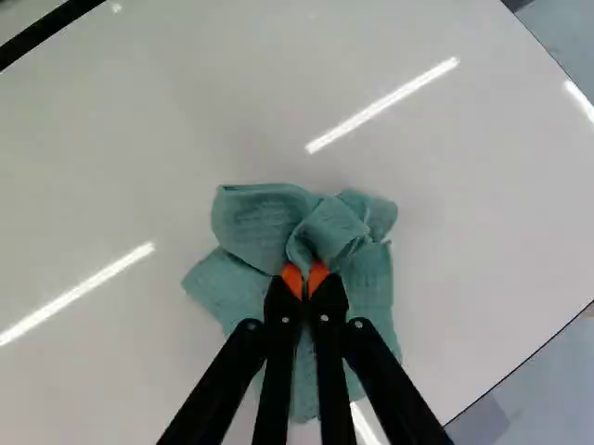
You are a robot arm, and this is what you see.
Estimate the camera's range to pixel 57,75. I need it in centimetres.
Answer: Roughly 24.0 cm.
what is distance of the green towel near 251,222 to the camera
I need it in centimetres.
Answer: Roughly 16.3 cm.
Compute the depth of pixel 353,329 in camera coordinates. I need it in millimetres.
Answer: Roughly 122 mm.
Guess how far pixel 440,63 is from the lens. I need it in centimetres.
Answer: Roughly 23.7 cm.
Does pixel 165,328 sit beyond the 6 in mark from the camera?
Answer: Yes.
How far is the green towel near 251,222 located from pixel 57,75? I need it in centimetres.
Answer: Roughly 30.9 cm.
